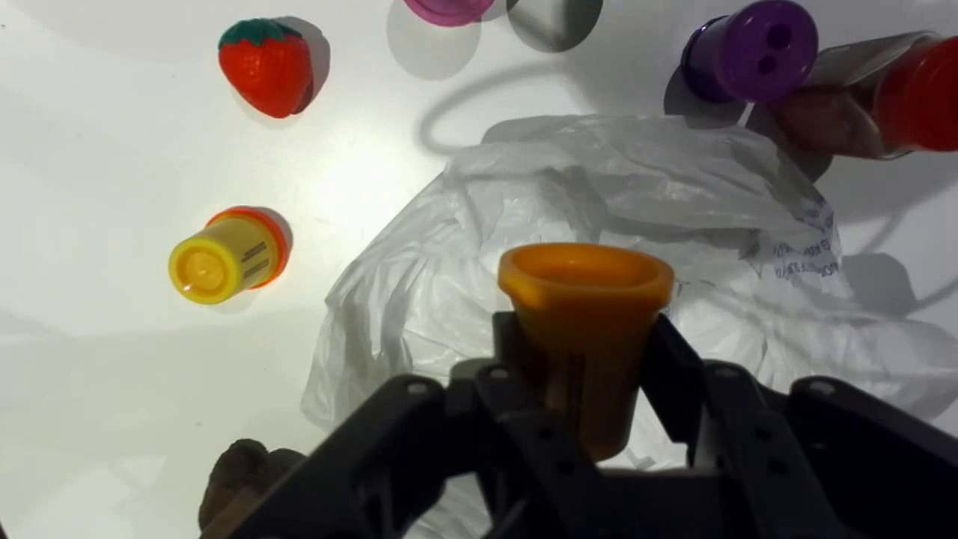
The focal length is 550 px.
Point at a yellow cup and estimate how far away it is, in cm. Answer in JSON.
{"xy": [230, 257], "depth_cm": 28.7}
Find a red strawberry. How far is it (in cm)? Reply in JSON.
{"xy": [264, 49], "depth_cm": 27.0}
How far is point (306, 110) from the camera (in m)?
0.318
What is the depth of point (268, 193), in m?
0.333
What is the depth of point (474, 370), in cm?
13.2
